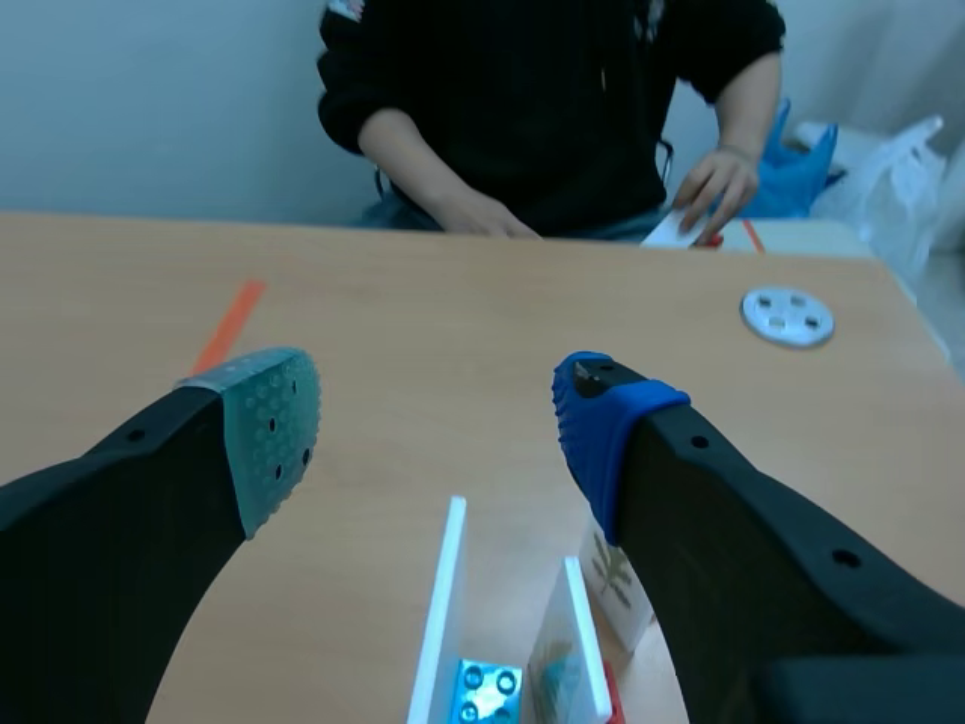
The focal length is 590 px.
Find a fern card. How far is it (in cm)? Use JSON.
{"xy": [614, 587], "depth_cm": 31.2}
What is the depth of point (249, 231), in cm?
59.6
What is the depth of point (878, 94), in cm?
135.2
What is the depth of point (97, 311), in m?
0.506
